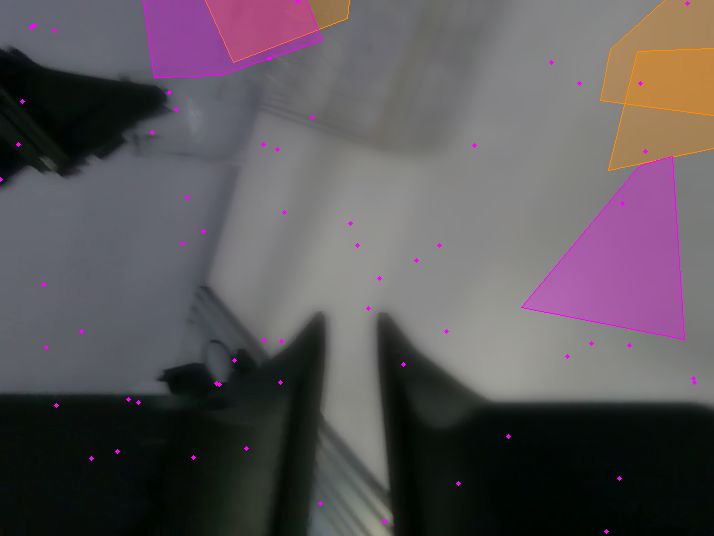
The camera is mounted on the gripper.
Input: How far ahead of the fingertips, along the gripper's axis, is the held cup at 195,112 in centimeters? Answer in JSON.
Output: {"value_cm": 21.7}
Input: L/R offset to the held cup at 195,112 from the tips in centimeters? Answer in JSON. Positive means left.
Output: {"left_cm": 12.1}
